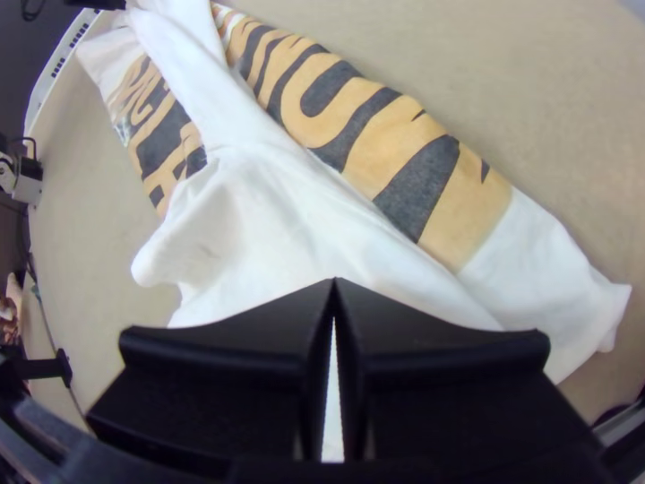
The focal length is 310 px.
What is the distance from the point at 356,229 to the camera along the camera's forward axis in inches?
4.53

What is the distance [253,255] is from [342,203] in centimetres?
4.7

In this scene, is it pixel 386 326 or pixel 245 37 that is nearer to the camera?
pixel 386 326

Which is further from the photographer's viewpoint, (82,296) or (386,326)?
(82,296)

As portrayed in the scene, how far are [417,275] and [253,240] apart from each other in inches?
2.82

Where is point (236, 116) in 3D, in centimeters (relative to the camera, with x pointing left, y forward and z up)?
(5.2, 16.7, 7.4)

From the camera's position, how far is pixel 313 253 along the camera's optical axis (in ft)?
0.402

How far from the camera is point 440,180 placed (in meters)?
0.115

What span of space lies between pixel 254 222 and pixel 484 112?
14.2 cm

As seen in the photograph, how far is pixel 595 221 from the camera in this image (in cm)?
12.3

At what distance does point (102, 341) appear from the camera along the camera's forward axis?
26.0 cm

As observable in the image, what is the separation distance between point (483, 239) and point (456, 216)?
15 mm

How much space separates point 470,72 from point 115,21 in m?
0.494

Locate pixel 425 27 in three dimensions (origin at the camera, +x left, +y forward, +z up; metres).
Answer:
(-0.071, 0.166, 0.147)

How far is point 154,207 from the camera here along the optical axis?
0.733 feet

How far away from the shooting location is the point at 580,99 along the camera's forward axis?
0.126m

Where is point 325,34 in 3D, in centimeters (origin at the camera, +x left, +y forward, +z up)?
(-0.1, 19.4, 15.5)

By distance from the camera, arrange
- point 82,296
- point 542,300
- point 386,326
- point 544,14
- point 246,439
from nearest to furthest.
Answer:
1. point 246,439
2. point 386,326
3. point 542,300
4. point 544,14
5. point 82,296

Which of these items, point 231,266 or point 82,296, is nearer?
point 231,266

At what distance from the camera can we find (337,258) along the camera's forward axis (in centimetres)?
11.8

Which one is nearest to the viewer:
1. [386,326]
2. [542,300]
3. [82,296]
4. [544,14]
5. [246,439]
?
[246,439]

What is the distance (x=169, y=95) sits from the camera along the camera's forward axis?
23.3 cm

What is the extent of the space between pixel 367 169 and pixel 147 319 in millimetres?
223
